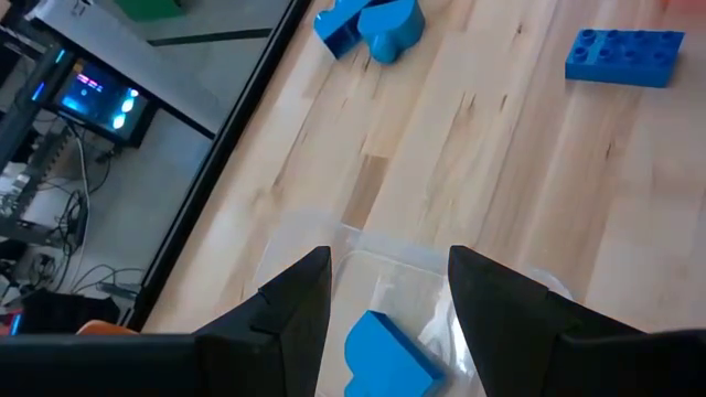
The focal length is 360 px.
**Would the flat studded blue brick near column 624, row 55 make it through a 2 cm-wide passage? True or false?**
false

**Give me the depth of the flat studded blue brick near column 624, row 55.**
The camera is 9.8 in from the flat studded blue brick near column 624, row 55.

